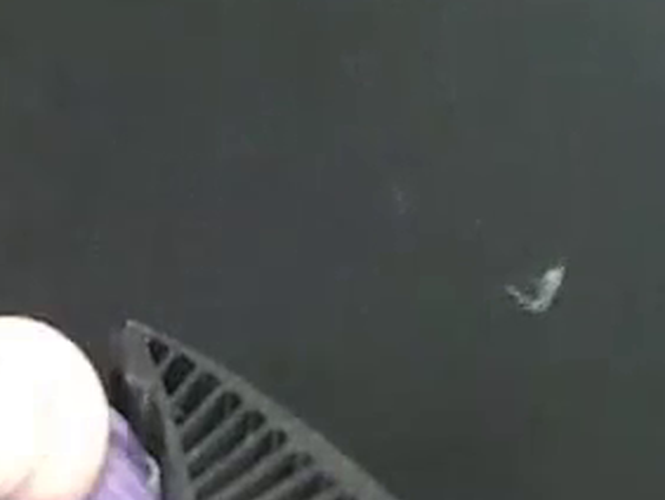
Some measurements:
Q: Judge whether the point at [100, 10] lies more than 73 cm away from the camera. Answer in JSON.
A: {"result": false}
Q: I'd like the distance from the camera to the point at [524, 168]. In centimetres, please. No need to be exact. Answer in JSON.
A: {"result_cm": 37}
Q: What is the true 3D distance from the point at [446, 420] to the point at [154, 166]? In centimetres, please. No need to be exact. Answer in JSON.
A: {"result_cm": 12}
